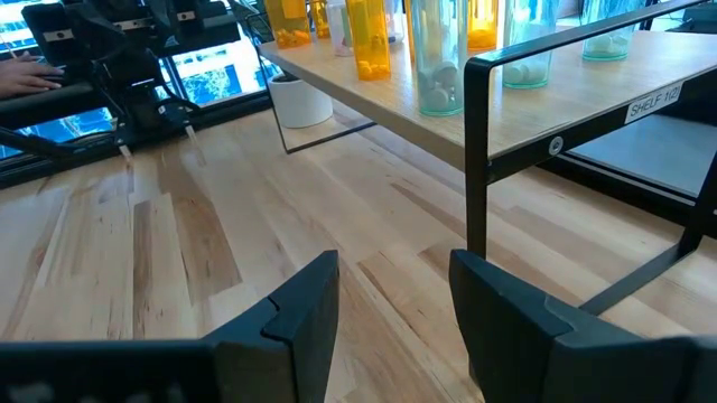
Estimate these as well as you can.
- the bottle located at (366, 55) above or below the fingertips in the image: above
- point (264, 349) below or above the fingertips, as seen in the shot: below
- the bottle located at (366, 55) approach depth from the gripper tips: 15.2 centimeters
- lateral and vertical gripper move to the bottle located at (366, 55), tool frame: 1.0 centimeters left, 6.2 centimeters up
